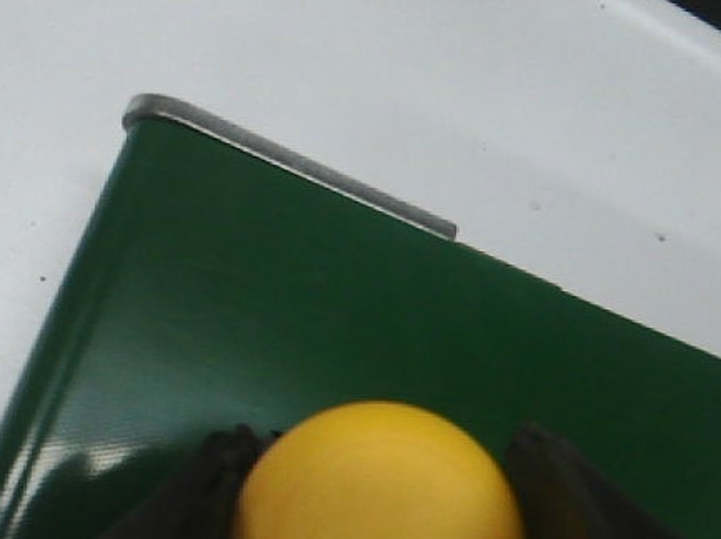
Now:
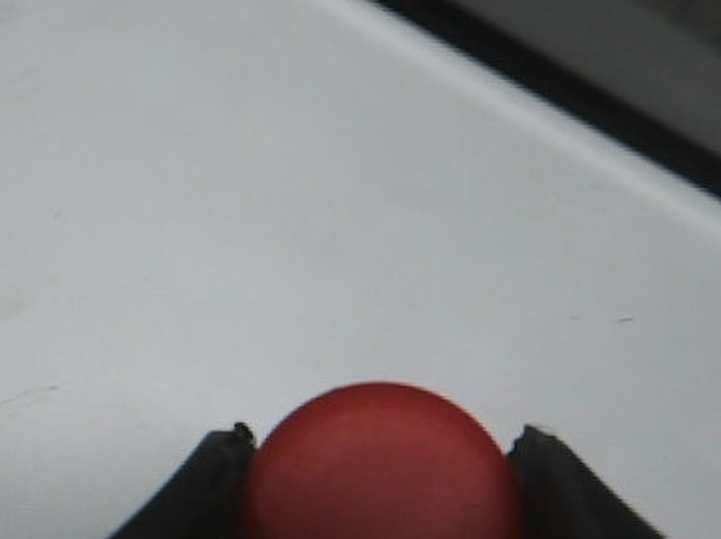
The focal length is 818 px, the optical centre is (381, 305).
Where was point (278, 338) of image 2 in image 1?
out of view
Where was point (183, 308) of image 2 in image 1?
out of view
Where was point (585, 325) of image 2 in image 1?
out of view
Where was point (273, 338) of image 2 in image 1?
out of view
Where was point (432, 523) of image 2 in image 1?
moved
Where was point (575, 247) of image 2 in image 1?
out of view
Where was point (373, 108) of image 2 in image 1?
out of view
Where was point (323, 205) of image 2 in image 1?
out of view
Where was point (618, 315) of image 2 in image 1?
out of view
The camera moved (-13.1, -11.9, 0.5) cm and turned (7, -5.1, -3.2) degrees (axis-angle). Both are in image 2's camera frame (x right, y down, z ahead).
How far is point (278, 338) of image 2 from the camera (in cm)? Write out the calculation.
Match in image 1: out of view, so can't triangulate
Depth by eye ≈ 25.2 cm
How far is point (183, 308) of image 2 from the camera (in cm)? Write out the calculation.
Match in image 1: out of view, so can't triangulate
Depth by eye ≈ 24.6 cm
